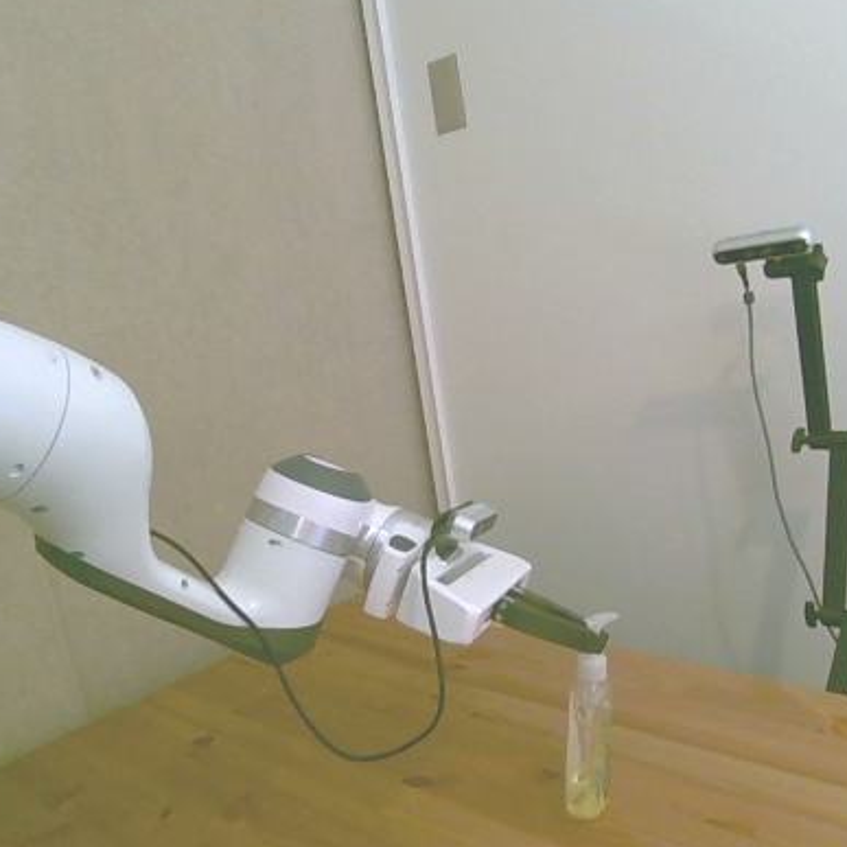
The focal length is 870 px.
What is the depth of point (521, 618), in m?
0.781
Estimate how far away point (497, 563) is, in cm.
85.2
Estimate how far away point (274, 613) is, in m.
0.711
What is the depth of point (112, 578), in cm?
60.6
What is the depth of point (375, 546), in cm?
79.1
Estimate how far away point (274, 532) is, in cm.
71.4
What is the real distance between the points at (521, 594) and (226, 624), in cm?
26.7
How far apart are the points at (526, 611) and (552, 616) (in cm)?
2.4
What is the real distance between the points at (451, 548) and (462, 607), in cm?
10.6
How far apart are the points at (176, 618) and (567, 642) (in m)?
0.333
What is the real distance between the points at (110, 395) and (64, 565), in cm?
12.3
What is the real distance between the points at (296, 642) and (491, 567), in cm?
20.1
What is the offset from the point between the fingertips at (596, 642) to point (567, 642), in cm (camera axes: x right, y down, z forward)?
-2.6, -0.1, -0.5
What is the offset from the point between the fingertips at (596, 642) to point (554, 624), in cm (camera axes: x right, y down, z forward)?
-3.8, -1.7, -0.7
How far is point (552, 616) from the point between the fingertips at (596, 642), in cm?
4.7
